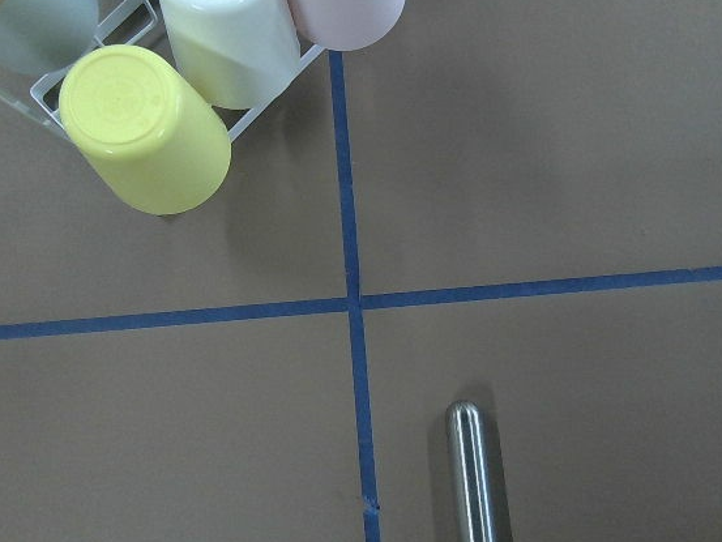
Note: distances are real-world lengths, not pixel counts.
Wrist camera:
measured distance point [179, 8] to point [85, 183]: 7.7 in
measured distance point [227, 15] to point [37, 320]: 10.4 in
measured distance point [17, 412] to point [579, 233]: 16.1 in
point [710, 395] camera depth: 15.9 in
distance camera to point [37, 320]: 17.0 in
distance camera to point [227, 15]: 11.6 in
